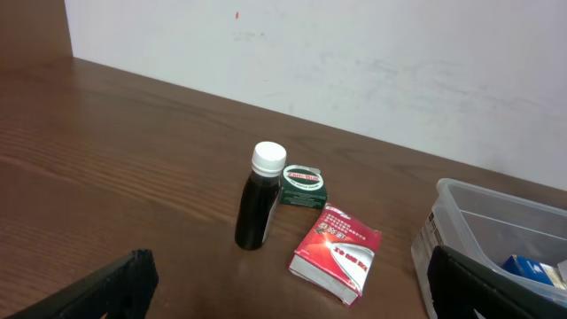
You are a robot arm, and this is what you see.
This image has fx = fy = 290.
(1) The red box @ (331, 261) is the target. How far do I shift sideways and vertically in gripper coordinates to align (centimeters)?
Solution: 4 cm to the right, 13 cm down.
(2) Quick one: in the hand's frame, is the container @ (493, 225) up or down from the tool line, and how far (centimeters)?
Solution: 14 cm down.
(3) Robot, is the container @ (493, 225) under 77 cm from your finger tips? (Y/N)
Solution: Y.
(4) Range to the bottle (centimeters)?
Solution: 26 cm.
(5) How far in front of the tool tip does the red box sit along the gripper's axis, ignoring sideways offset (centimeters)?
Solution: 13 cm.
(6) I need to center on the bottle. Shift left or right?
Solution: Left.
